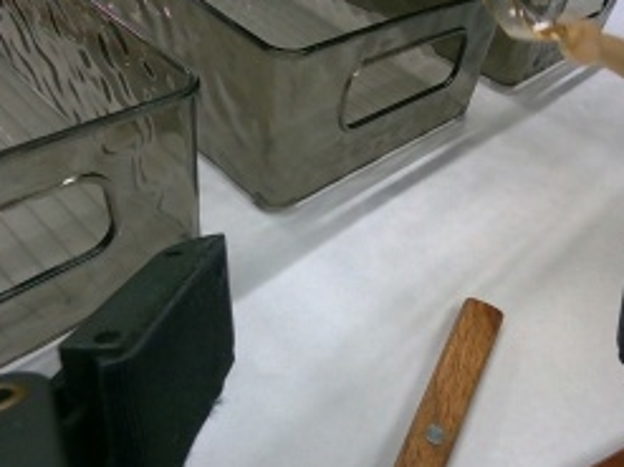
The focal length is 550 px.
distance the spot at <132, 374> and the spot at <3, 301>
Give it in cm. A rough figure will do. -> 12 cm
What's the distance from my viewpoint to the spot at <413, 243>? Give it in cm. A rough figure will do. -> 24 cm
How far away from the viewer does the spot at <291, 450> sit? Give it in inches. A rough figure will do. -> 7 in
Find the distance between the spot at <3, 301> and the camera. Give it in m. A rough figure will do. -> 0.16 m
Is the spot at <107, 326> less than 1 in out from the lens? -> No
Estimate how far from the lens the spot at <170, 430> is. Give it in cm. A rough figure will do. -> 8 cm
